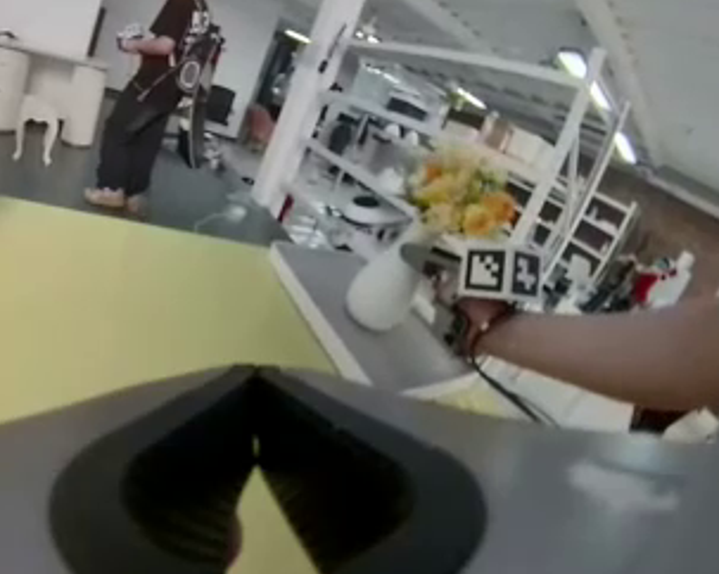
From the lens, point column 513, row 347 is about 46.3 centimetres away.
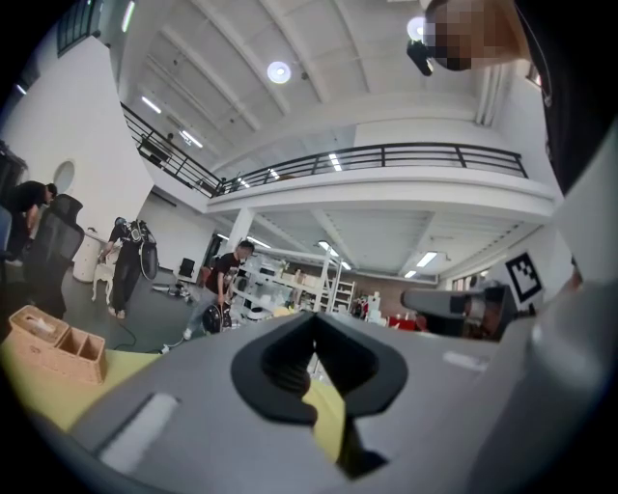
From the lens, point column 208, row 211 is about 396.2 centimetres away.
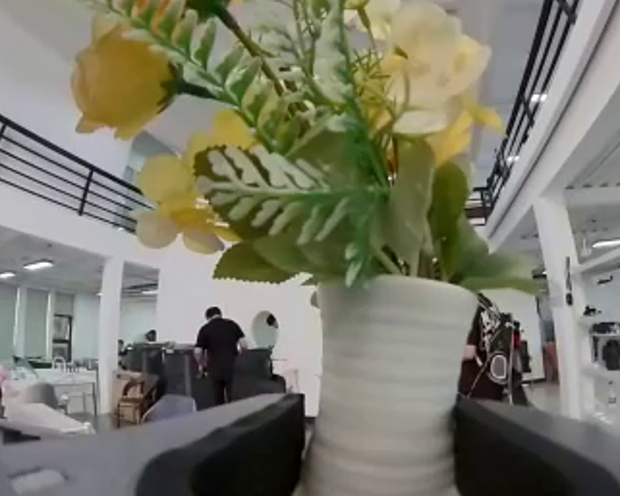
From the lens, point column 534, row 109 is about 246.9 centimetres away.
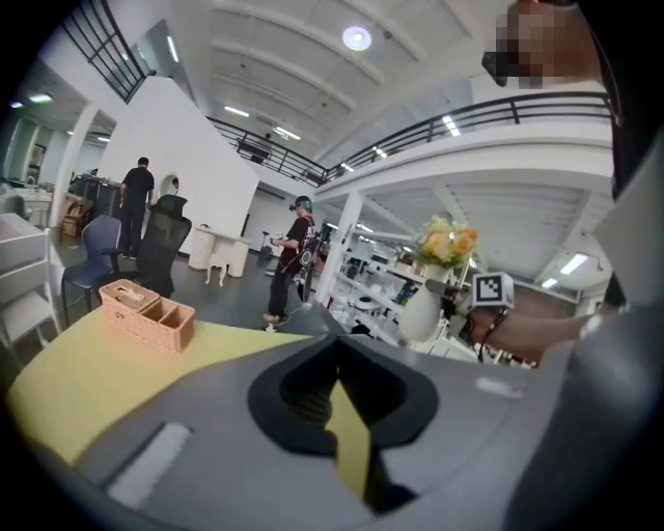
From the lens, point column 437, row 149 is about 142.1 centimetres away.
